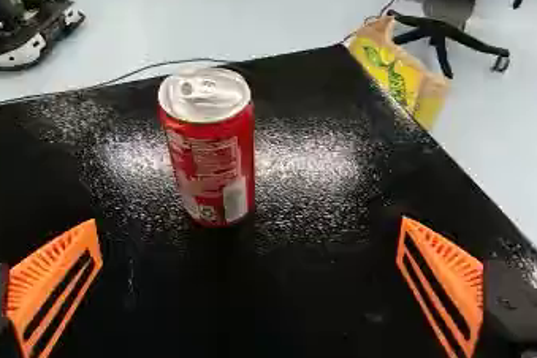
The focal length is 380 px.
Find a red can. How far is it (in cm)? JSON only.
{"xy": [206, 110], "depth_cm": 21.6}
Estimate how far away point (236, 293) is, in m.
0.248
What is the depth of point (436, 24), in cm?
181.8
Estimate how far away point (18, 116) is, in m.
0.381
